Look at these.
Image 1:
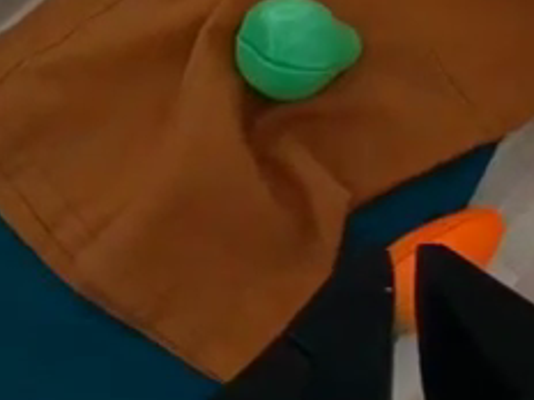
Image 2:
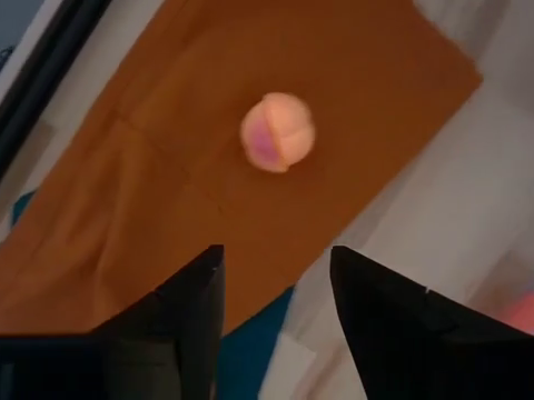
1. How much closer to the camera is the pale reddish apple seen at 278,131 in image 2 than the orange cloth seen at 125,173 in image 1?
114 mm
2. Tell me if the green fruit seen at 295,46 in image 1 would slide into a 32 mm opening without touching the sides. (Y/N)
N
